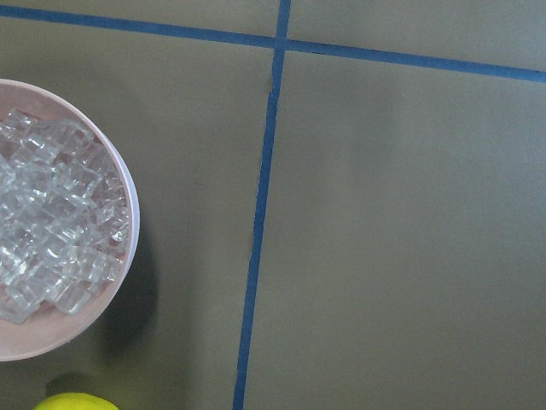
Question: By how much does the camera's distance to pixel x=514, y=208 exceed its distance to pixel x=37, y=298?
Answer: About 0.057 metres.

